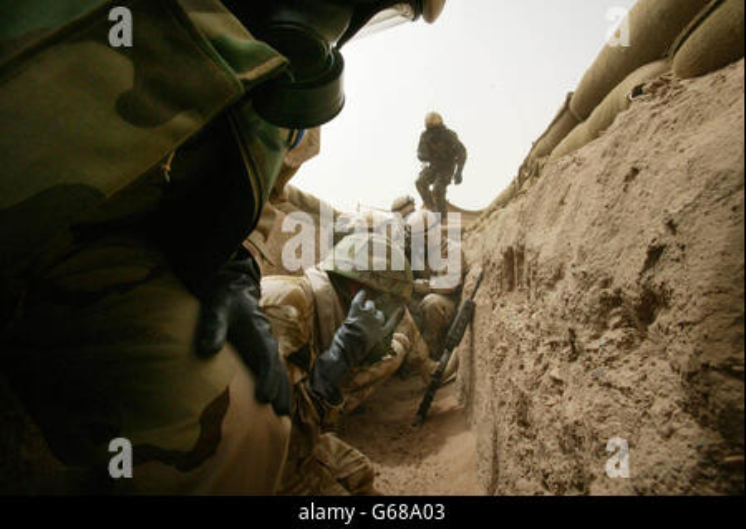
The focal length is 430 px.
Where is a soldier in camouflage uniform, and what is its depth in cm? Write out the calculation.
Position in the image: (330, 363)
Edge pixels: (314, 493), (353, 234)
Size in the image = √((353 − 314)² + (493 − 234)²) = 262 px
Actual size ≈ 78.4 cm
Distance = focal length × actual size ÷ size in the image = 430 × 78.4 ÷ 262 = 128.7 cm
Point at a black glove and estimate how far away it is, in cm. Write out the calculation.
Position in the image: (244, 330)
Edge pixels: (219, 269), (282, 413)
Size in the image = √((282 − 219)² + (413 − 269)²) = 157 px
Actual size ≈ 24.5 cm
Distance = focal length × actual size ÷ size in the image = 430 × 24.5 ÷ 157 = 67.1 cm
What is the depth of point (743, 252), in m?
0.447
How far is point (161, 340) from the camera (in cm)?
56.9
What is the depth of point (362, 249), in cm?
167.3
